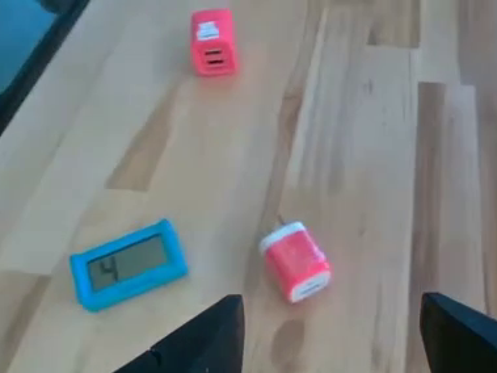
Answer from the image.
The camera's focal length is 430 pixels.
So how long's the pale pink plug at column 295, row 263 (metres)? 0.043
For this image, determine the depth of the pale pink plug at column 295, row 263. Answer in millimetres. 233
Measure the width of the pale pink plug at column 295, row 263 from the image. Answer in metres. 0.028
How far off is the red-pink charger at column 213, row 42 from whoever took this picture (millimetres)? 324
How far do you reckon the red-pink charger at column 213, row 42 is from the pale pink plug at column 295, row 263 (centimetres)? 19.8
